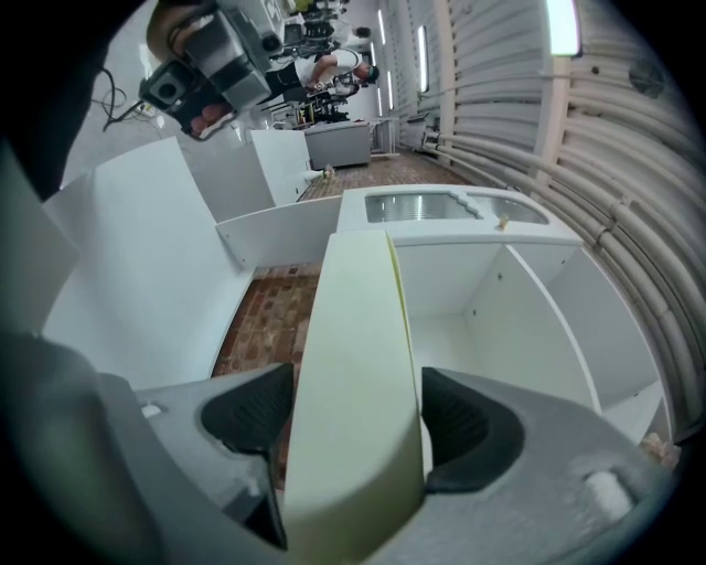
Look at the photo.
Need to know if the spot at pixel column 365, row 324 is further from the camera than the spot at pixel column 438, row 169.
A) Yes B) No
B

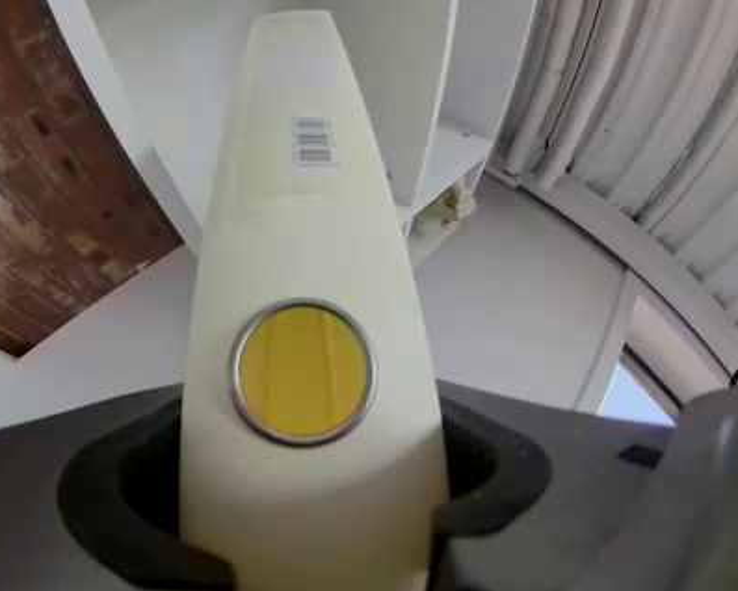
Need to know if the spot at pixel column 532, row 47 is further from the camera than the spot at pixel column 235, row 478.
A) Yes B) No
A

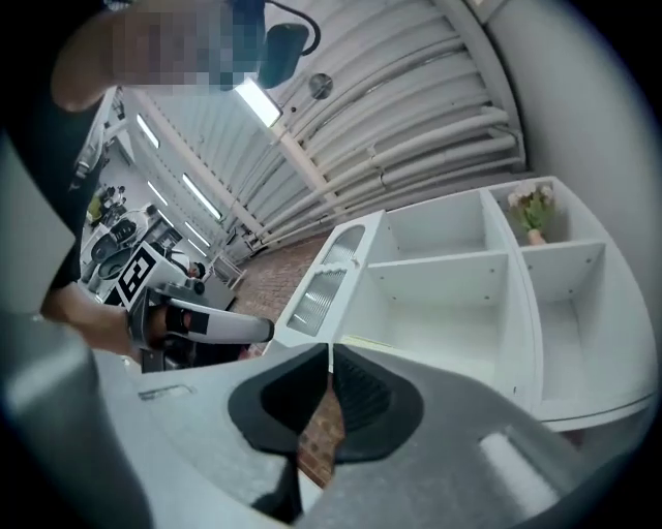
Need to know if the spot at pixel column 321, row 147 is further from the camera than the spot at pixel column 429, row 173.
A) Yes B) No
A

